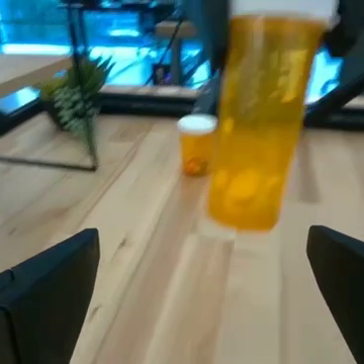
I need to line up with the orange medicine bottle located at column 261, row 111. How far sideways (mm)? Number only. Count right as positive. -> 13
